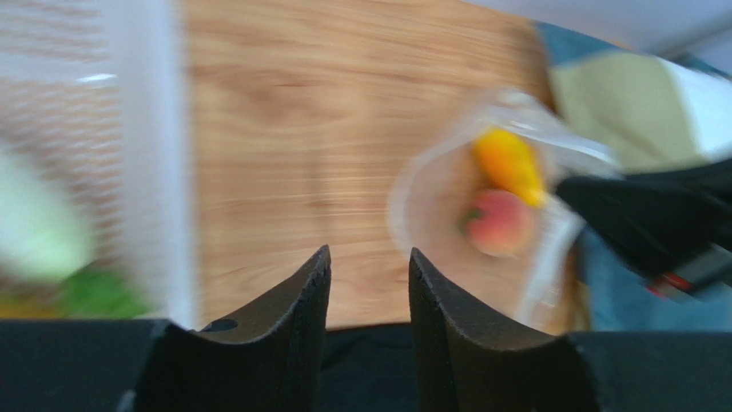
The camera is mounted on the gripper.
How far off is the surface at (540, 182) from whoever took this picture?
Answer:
Its depth is about 0.430 m.
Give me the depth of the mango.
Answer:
It's roughly 0.433 m from the lens.
